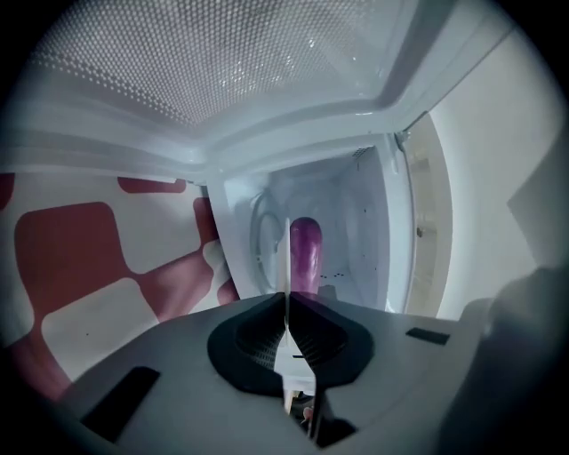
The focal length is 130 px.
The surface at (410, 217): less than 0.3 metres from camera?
Yes.
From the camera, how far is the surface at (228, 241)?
0.161 metres.
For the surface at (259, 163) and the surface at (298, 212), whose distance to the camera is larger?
The surface at (298, 212).
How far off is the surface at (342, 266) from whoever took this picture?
0.390 metres.
